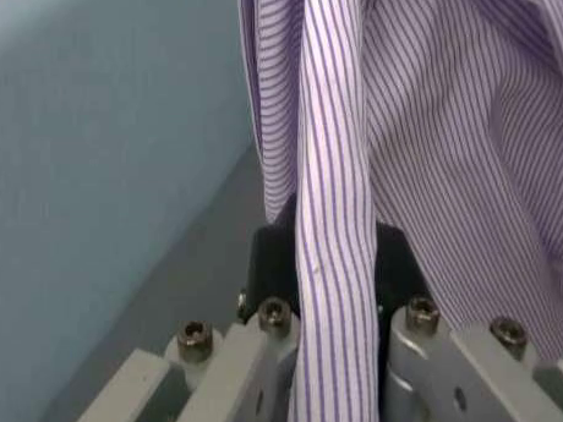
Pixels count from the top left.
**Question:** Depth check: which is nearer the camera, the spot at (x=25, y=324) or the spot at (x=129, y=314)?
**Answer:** spot at (x=25, y=324)

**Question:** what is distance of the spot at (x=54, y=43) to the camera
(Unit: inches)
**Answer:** 23.1

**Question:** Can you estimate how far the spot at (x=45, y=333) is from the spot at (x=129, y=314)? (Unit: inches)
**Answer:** 5.1

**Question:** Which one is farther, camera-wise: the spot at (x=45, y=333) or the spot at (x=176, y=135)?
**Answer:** spot at (x=176, y=135)

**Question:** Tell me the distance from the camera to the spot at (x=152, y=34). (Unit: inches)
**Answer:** 27.4

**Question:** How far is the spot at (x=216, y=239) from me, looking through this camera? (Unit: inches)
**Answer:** 28.5

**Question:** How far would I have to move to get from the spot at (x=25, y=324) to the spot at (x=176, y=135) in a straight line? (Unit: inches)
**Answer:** 13.4

